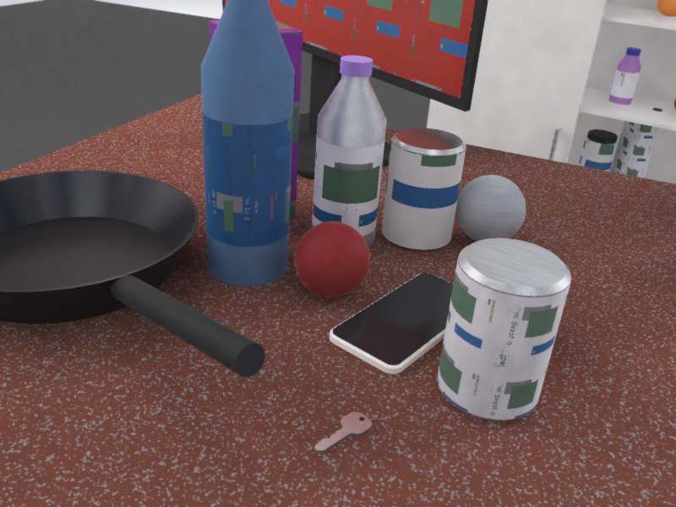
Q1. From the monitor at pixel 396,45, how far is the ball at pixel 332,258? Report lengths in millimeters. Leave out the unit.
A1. 322

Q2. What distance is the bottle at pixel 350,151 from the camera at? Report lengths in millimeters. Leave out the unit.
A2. 616

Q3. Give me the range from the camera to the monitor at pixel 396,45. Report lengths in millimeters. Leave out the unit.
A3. 748

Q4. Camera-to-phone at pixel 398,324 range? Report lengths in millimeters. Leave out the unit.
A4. 542

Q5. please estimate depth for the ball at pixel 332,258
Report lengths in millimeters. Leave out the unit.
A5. 547

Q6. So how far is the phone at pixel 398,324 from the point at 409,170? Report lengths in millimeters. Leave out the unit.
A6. 167

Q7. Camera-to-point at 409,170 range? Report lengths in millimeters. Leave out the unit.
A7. 634

